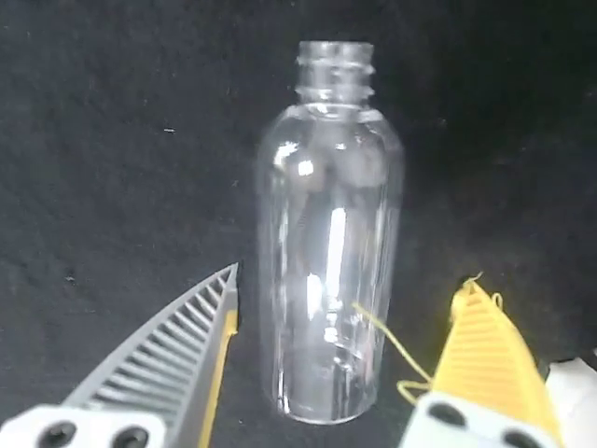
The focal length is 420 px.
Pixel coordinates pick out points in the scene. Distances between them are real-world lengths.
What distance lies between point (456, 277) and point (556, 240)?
0.108 feet

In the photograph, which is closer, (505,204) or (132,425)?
(132,425)

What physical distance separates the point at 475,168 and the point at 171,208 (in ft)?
0.37

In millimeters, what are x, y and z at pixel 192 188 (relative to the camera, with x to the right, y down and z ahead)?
(-37, -12, 164)

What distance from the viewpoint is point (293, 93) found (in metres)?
0.14

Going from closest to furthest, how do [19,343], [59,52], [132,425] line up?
1. [132,425]
2. [59,52]
3. [19,343]

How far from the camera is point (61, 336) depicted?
0.679ft

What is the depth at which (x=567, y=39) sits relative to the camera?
4.72 inches

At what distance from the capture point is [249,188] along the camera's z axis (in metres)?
0.16

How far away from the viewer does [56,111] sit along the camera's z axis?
168 millimetres

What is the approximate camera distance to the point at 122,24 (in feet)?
0.49

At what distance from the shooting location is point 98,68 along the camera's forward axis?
158 millimetres

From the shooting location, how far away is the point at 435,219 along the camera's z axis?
14.5cm

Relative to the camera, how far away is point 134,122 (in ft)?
0.53

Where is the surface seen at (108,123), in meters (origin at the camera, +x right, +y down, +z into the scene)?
(-0.069, -0.037, 0.164)

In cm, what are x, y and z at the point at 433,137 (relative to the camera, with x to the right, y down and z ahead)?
(4.7, -2.6, 13.7)

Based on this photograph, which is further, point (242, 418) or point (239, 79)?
point (242, 418)

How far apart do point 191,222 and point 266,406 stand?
0.293 feet

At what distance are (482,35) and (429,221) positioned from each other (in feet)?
0.19

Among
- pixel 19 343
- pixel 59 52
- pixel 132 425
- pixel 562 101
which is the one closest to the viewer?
pixel 132 425

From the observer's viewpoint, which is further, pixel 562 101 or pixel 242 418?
pixel 242 418

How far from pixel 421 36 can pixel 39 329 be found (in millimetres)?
211

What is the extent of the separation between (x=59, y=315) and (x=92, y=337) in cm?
1.9
